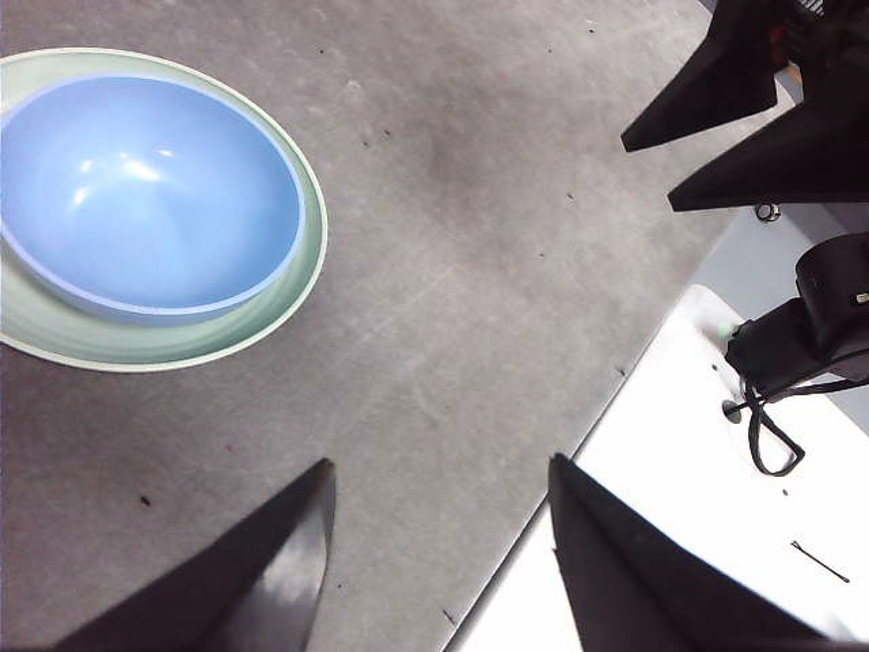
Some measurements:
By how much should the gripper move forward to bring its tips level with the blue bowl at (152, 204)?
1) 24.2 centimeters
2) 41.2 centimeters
1

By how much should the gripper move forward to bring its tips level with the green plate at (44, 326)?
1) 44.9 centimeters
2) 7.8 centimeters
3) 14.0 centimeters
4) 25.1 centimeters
3

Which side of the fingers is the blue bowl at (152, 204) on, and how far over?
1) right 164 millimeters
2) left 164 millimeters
2

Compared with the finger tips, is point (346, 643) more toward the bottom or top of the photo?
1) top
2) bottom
2

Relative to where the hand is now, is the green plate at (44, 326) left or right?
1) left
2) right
1

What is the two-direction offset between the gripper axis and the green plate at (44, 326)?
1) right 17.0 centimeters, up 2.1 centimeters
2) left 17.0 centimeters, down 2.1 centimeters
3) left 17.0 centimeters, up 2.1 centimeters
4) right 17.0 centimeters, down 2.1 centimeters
2

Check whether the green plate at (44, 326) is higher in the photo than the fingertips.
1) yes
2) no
1

